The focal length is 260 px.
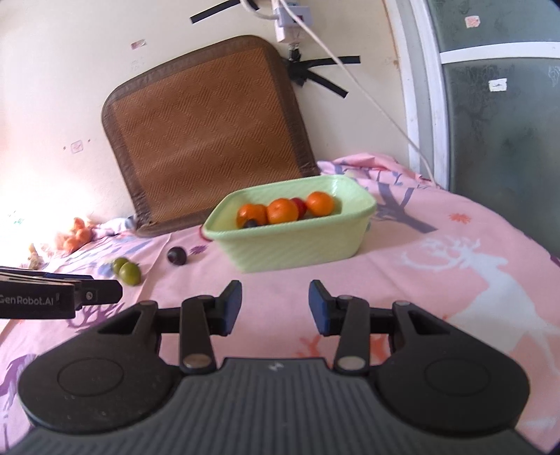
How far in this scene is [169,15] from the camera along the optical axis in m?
0.368

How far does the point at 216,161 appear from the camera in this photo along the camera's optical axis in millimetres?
476

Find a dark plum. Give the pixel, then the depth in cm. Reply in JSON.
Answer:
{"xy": [177, 256], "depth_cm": 29.2}

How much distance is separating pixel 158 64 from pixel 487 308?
60.2 cm

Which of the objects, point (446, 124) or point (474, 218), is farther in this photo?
point (446, 124)

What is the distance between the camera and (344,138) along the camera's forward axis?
1.682ft

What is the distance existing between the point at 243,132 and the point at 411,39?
422 millimetres

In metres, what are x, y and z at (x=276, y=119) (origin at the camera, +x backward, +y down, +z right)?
(-0.458, -0.194, 0.006)

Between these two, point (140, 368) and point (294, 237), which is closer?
point (140, 368)

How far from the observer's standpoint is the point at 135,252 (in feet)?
1.161

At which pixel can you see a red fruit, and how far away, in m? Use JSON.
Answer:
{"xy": [300, 207], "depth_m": 0.337}

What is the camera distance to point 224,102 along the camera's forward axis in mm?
441

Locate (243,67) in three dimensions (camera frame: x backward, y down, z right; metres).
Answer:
(-0.418, -0.289, -0.055)

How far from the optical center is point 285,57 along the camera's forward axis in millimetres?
429

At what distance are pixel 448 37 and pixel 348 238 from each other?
43.3 cm

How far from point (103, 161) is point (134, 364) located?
553 millimetres

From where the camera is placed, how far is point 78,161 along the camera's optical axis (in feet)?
1.474

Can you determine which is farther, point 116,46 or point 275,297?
point 116,46

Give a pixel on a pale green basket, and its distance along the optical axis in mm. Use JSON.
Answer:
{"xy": [291, 252], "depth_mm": 237}

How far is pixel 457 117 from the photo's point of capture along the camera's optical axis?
1.211 feet
